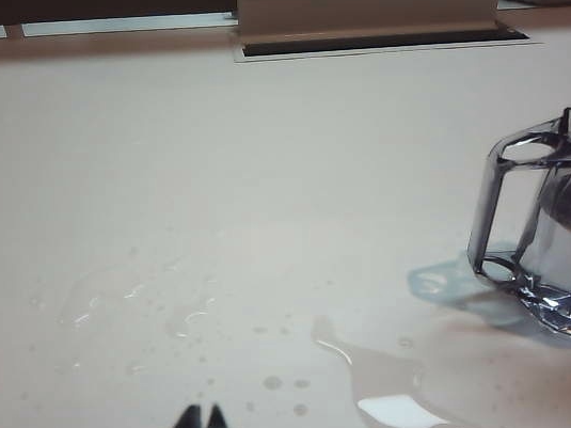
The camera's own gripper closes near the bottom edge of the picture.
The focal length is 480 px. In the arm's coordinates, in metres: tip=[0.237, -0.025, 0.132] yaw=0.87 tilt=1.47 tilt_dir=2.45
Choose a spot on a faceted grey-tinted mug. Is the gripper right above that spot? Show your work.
Faceted grey-tinted mug: at (530, 231)
Going straight down, the gripper lands: below the image
Gap right in the image ≈ 0.148 m
Gap up in the image ≈ 0.152 m
Image right, in the arm's axes = (cos(yaw), sin(yaw)) = (cos(0.87), sin(0.87)) = (0.645, 0.764)
Image up, in the arm's axes = (-sin(yaw), cos(yaw)) = (-0.764, 0.645)
Move = gap right · image right + gap up · image up = 0.148 · (0.645, 0.764) + 0.152 · (-0.764, 0.645) = (-0.021, 0.211) m
New position = tip + move = (0.237, -0.025) + (-0.021, 0.211) = (0.216, 0.186) m
Length of the move = √((-0.021)² + 0.211²) = 0.212 m
Lined up (within 0.02 m)? 0.212 ≥ 0.02, so no
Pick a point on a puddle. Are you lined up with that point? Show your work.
Puddle: at (402, 401)
Going straight down, the gripper lands: below the image
Gap right in the image ≈ 0.073 m
Gap up in the image ≈ 0.087 m
Image right, in the arm's axes = (cos(yaw), sin(yaw)) = (cos(0.87), sin(0.87)) = (0.645, 0.764)
Image up, in the arm's axes = (-sin(yaw), cos(yaw)) = (-0.764, 0.645)
Move = gap right · image right + gap up · image up = 0.073 · (0.645, 0.764) + 0.087 · (-0.764, 0.645) = (-0.019, 0.112) m
New position = tip + move = (0.237, -0.025) + (-0.019, 0.112) = (0.218, 0.087) m
Length of the move = √((-0.019)² + 0.112²) = 0.114 m
Lined up (within 0.02 m)? 0.114 ≥ 0.02, so no
